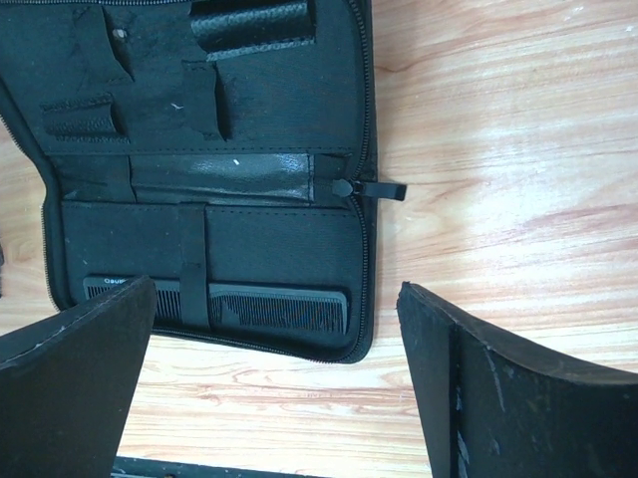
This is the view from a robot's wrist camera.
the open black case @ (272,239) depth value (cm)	24.4
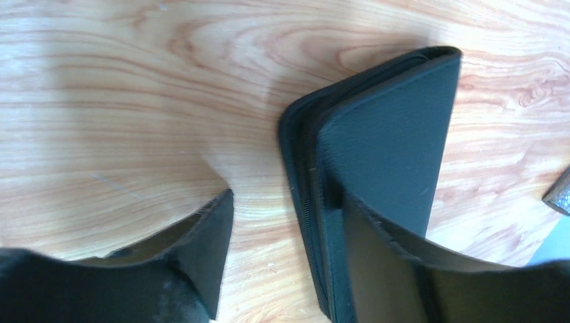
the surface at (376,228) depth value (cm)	9.8
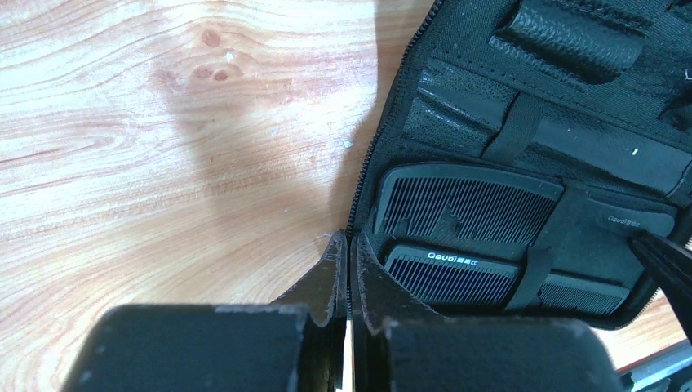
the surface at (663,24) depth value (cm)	12.5
